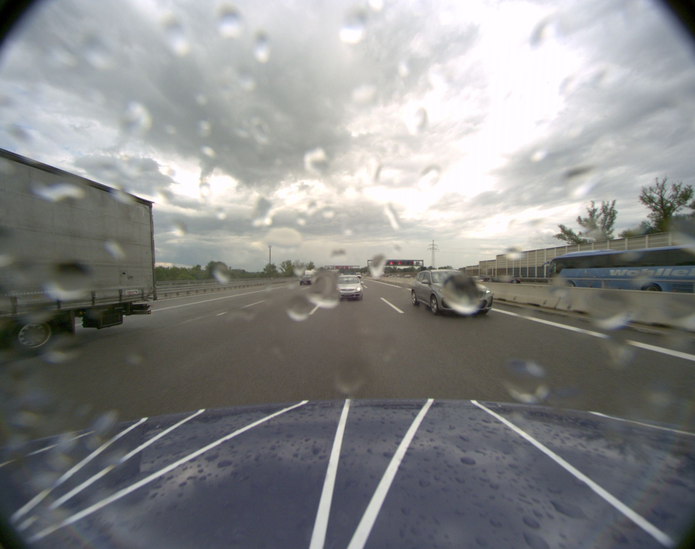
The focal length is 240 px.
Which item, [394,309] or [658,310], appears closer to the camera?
[658,310]

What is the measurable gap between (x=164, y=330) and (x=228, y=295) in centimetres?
1394

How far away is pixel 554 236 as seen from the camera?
2264 inches

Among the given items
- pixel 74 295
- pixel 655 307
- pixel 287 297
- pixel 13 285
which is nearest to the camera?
pixel 13 285

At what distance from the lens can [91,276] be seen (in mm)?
5929

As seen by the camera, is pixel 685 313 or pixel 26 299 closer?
pixel 26 299

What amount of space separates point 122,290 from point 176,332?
179 centimetres

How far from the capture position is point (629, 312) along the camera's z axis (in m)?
6.45

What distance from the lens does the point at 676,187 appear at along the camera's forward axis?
37194mm

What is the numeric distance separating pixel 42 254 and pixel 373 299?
1308cm

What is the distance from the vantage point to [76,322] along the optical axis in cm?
571

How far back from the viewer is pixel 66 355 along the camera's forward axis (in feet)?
17.8

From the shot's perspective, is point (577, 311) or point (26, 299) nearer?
point (26, 299)

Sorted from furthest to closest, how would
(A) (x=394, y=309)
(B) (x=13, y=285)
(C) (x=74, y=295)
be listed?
(A) (x=394, y=309) > (C) (x=74, y=295) > (B) (x=13, y=285)

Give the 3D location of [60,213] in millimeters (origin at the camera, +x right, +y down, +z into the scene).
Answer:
(-6351, -1399, 5378)

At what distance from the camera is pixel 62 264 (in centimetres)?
537

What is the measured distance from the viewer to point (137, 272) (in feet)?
23.7

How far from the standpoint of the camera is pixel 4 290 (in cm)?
442

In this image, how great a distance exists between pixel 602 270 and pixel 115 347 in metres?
30.2

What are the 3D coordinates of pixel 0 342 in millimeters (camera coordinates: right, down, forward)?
(-6066, 1135, 4253)

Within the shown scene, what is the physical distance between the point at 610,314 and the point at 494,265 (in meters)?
57.1

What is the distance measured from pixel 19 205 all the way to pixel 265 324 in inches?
230

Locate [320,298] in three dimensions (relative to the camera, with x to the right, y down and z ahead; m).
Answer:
(-1.94, 1.45, 16.88)
